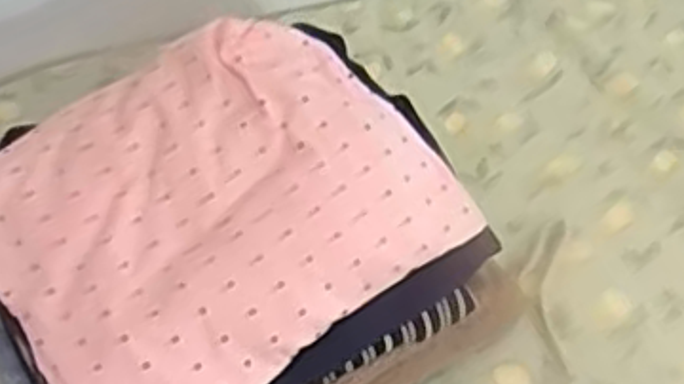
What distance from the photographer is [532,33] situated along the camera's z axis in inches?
37.38

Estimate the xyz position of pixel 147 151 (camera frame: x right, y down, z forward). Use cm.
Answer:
(-12.4, -2.6, 69.0)

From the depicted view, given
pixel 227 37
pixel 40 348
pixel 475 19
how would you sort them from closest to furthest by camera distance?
pixel 40 348
pixel 227 37
pixel 475 19

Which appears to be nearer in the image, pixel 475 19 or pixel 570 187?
pixel 570 187

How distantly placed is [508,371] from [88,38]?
0.468 meters

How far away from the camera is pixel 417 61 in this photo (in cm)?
92.8

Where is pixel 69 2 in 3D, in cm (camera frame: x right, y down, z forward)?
(-23.0, -16.0, 91.6)

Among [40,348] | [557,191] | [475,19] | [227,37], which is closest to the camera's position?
[40,348]

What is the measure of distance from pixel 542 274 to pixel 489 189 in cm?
8.5

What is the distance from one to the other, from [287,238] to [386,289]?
2.85 inches

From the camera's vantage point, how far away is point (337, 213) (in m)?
0.656

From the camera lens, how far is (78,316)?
2.139 ft

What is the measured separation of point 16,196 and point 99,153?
0.058 metres

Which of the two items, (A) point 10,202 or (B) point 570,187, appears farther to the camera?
(B) point 570,187

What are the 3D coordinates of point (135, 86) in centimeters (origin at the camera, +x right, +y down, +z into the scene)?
(-13.7, -7.1, 72.0)

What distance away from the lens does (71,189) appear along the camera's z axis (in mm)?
686

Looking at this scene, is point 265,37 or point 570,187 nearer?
point 265,37

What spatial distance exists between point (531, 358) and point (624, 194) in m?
0.170

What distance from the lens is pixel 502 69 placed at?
0.924 meters

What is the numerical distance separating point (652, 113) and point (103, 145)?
1.537 ft

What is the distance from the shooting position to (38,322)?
66.2cm

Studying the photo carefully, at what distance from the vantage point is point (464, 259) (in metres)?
0.694

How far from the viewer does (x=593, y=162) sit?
87.0cm
